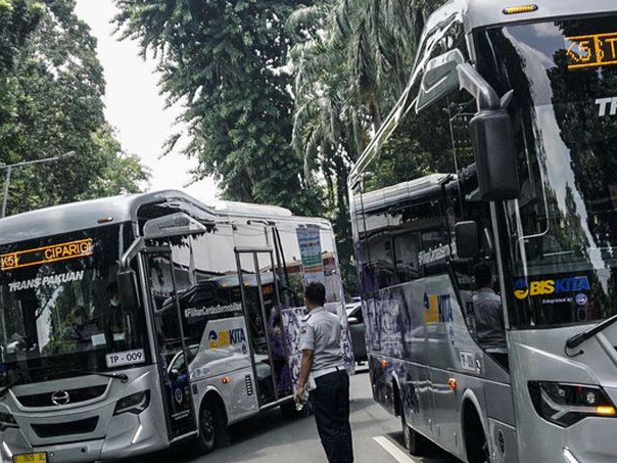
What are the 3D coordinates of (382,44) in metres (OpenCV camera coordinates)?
(1.76, -4.43, 26.34)

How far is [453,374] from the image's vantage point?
28.2 ft

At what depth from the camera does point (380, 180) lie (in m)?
11.2

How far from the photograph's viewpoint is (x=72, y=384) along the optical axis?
1241 cm

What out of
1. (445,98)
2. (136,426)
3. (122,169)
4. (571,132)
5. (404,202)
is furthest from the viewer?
(122,169)

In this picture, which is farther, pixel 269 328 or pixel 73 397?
pixel 269 328

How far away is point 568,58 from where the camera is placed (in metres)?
6.50

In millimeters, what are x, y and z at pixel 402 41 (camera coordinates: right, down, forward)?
(2130, -4275, 25032)

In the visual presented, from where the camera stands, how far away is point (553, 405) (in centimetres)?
634

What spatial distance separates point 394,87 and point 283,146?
13418 millimetres

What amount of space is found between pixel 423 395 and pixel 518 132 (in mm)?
4181

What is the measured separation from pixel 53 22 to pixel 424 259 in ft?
130

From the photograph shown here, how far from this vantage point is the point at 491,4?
261 inches

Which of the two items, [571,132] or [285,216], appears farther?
[285,216]

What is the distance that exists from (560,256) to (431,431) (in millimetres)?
3913

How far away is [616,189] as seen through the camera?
249 inches

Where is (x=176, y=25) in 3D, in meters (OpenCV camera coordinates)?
(-4.78, -7.45, 40.33)

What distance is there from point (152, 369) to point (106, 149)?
138ft

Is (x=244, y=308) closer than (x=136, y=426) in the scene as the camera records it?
No

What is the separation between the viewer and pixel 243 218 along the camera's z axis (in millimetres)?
16188

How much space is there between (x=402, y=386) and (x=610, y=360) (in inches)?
208

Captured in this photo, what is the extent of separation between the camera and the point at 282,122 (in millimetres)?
41910

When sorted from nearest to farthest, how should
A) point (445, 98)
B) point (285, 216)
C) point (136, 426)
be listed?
point (445, 98) → point (136, 426) → point (285, 216)
